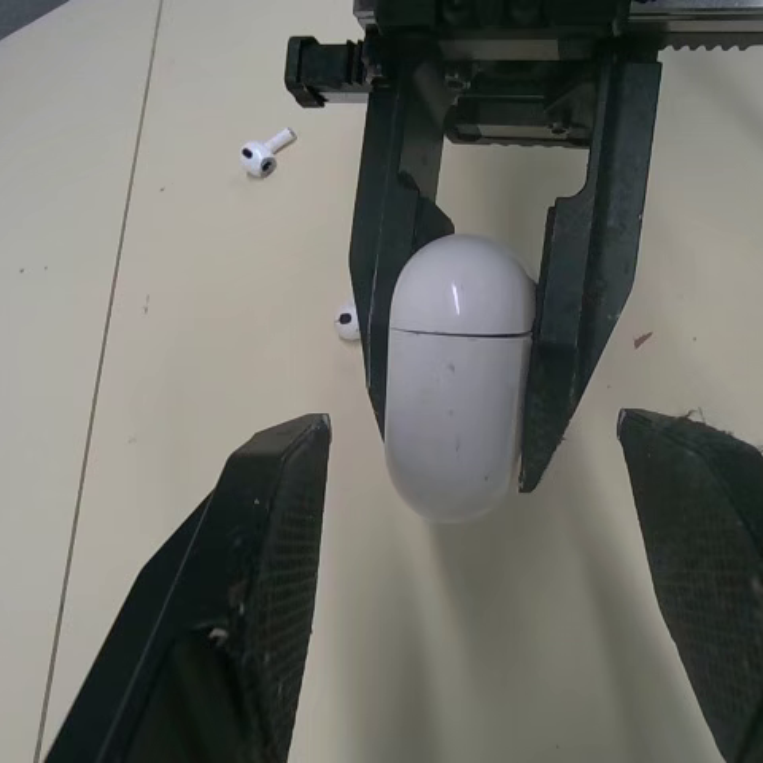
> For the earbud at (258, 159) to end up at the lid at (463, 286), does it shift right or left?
Right.
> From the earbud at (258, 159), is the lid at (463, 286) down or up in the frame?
Down.
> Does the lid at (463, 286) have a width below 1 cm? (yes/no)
No.
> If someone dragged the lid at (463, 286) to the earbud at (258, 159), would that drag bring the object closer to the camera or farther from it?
Farther.
